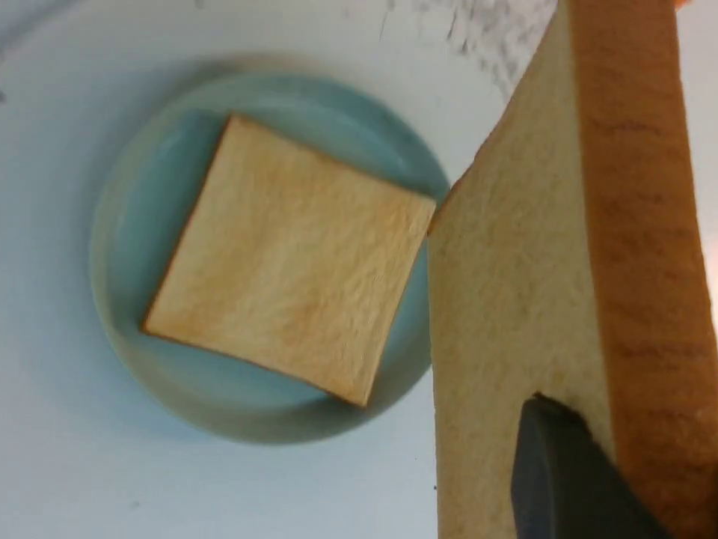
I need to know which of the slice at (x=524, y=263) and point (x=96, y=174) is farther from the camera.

point (x=96, y=174)

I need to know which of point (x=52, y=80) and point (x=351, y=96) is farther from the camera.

point (x=351, y=96)

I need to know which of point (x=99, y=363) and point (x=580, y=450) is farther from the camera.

point (x=99, y=363)

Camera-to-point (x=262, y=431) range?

approx. 31.6 centimeters

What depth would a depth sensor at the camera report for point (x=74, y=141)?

approx. 29.5 centimeters

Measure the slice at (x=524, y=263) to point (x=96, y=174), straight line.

approx. 22.8 centimeters

